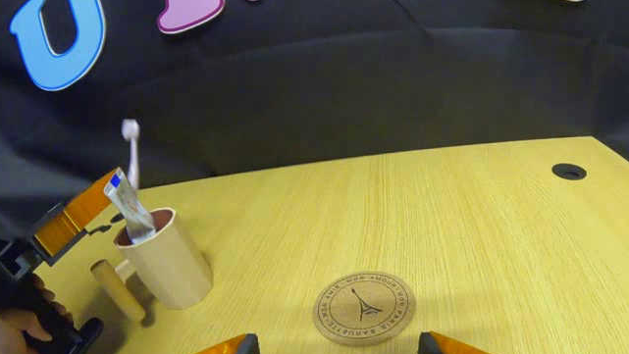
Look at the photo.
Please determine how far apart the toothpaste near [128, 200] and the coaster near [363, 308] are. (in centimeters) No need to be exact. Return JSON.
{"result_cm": 24}

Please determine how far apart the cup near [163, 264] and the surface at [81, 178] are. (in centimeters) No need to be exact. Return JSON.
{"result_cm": 61}

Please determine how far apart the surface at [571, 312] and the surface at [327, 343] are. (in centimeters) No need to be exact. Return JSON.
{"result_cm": 22}

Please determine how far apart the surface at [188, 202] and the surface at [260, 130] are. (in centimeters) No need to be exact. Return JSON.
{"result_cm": 21}

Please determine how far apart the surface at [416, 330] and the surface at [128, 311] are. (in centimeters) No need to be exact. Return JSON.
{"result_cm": 28}

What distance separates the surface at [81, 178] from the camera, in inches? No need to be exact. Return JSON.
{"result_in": 26}

